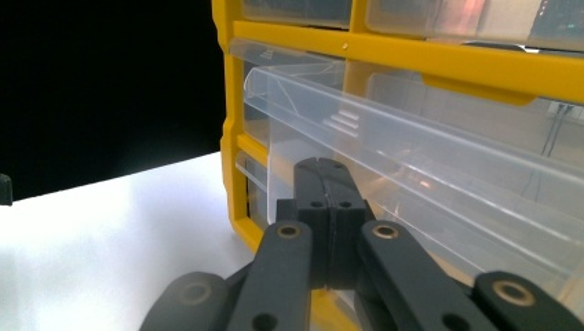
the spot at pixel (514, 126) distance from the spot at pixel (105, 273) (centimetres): 32.5
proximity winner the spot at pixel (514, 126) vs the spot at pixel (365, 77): spot at pixel (514, 126)
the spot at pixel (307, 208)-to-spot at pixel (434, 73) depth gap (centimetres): 2.8
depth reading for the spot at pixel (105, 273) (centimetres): 27.6
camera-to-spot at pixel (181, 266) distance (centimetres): 28.6
